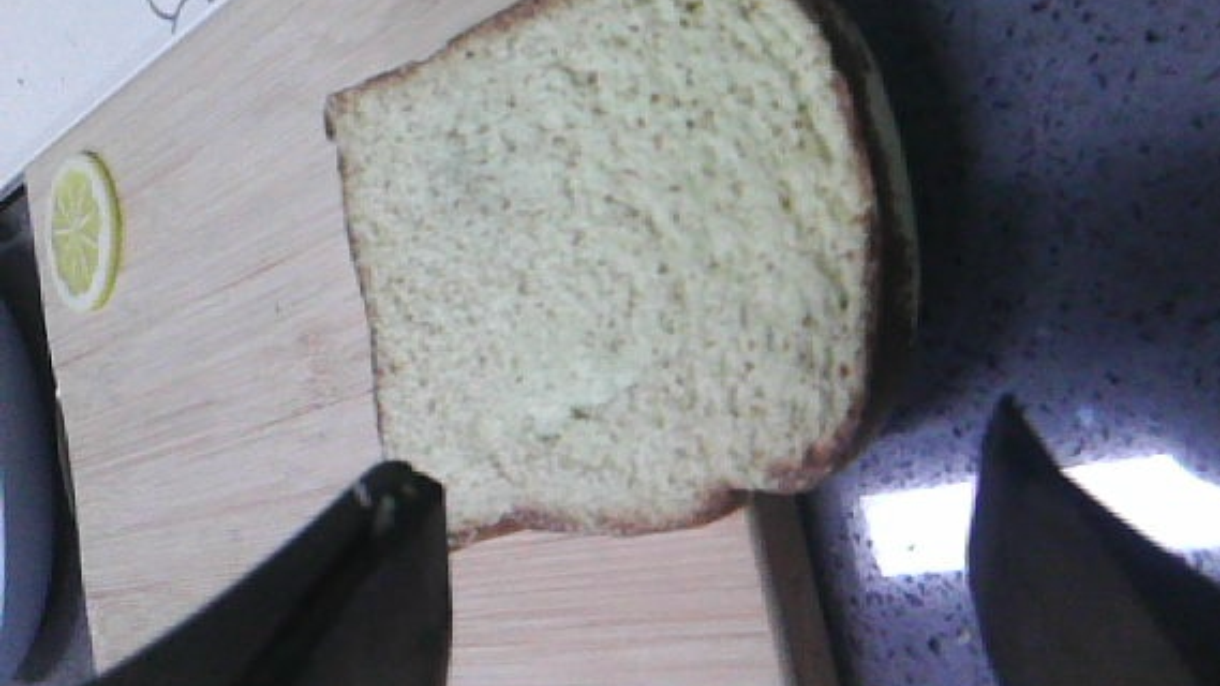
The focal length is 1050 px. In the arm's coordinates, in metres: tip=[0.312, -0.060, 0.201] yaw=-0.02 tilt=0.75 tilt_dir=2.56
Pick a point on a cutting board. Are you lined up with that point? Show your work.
Cutting board: pixel (239, 397)
Where the gripper would land, going straight down: (1031, 418)
Error right in the picture ≈ -0.246 m
Error up in the picture ≈ -0.011 m
Picture right, in the arm's axes = (cos(yaw), sin(yaw)) = (cos(-0.02), sin(-0.02)) = (1.000, -0.020)
Picture up, in the arm's axes = (-sin(yaw), cos(yaw)) = (0.020, 1.000)
Move = error right * picture right + error up * picture up = -0.246 * (1.000, -0.020) + (-0.011) * (0.020, 1.000) = (-0.246, -0.006) m
New position = tip + move = (0.312, -0.060) + (-0.246, -0.006) = (0.066, -0.066) m
Distance to move = sqrt((-0.246)^2 + (-0.006)^2) = 0.246 m
Lined up (within 0.02 m)? 0.246 >= 0.02, so no
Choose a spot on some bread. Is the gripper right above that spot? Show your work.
Bread: pixel (612, 245)
Where the gripper would land, going straight down: (1031, 418)
Error right in the picture ≈ -0.070 m
Error up in the picture ≈ 0.033 m
Picture right, in the arm's axes = (cos(yaw), sin(yaw)) = (cos(-0.02), sin(-0.02)) = (1.000, -0.020)
Picture up, in the arm's axes = (-sin(yaw), cos(yaw)) = (0.020, 1.000)
Move = error right * picture right + error up * picture up = -0.070 * (1.000, -0.020) + 0.033 * (0.020, 1.000) = (-0.069, 0.034) m
New position = tip + move = (0.312, -0.060) + (-0.069, 0.034) = (0.243, -0.026) m
Distance to move = sqrt((-0.069)^2 + 0.034^2) = 0.077 m
Lined up (within 0.02 m)? 0.077 >= 0.02, so no
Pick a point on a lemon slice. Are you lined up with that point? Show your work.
Lemon slice: pixel (84, 234)
Where the gripper would land, going straight down: (1031, 418)
Error right in the picture ≈ -0.344 m
Error up in the picture ≈ 0.043 m
Picture right, in the arm's axes = (cos(yaw), sin(yaw)) = (cos(-0.02), sin(-0.02)) = (1.000, -0.020)
Picture up, in the arm's axes = (-sin(yaw), cos(yaw)) = (0.020, 1.000)
Move = error right * picture right + error up * picture up = -0.344 * (1.000, -0.020) + 0.043 * (0.020, 1.000) = (-0.343, 0.050) m
New position = tip + move = (0.312, -0.060) + (-0.343, 0.050) = (-0.031, -0.010) m
Distance to move = sqrt((-0.343)^2 + 0.050^2) = 0.347 m
Lined up (within 0.02 m)? 0.347 >= 0.02, so no
